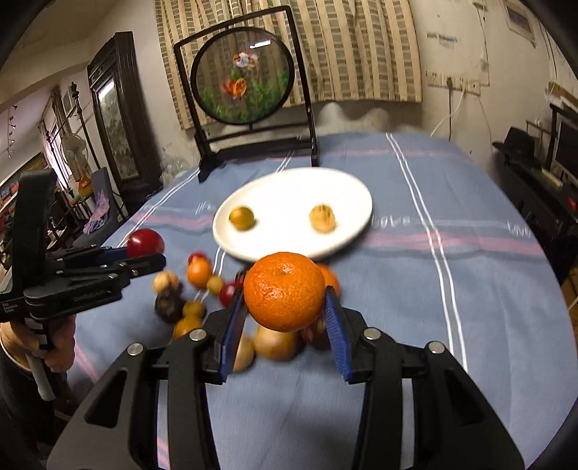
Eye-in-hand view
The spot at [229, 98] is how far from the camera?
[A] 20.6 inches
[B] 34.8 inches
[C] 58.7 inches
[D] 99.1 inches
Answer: A
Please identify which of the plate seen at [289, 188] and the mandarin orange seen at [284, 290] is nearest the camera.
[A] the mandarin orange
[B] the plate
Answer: A
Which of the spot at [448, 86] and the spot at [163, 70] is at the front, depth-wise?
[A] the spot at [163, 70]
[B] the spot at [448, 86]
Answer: B
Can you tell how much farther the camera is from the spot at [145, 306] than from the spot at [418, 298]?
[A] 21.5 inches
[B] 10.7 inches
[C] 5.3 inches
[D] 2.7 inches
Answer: D
